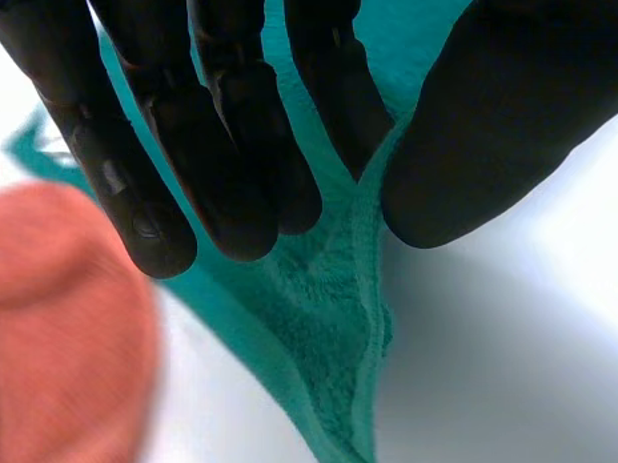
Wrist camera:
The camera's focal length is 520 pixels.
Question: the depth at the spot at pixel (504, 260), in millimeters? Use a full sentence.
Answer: The depth of the spot at pixel (504, 260) is 180 millimeters.

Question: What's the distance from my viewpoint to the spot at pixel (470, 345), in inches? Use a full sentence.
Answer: From where the picture was taken, the spot at pixel (470, 345) is about 6.8 inches away.

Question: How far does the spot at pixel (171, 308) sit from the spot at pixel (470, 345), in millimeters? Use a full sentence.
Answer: The spot at pixel (470, 345) and the spot at pixel (171, 308) are 130 millimeters apart.

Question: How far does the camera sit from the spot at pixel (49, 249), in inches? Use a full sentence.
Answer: From where the picture was taken, the spot at pixel (49, 249) is about 10.7 inches away.

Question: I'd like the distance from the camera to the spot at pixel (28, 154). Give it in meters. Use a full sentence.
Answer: Relative to the camera, the spot at pixel (28, 154) sits at a depth of 0.379 meters.

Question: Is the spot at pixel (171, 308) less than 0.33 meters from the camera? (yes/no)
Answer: Yes.

